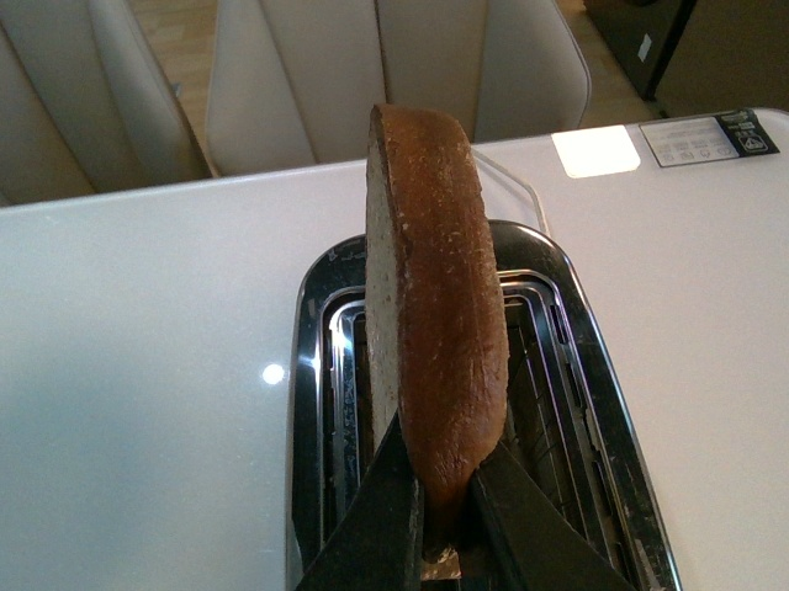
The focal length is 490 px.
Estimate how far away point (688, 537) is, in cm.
35.3
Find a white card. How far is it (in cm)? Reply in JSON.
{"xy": [709, 137], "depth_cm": 55.3}
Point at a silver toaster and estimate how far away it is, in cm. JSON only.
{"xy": [567, 371], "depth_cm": 22.6}
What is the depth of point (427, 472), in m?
0.074
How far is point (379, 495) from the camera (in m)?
0.069
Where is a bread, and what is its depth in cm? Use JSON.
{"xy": [432, 334], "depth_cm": 7.8}
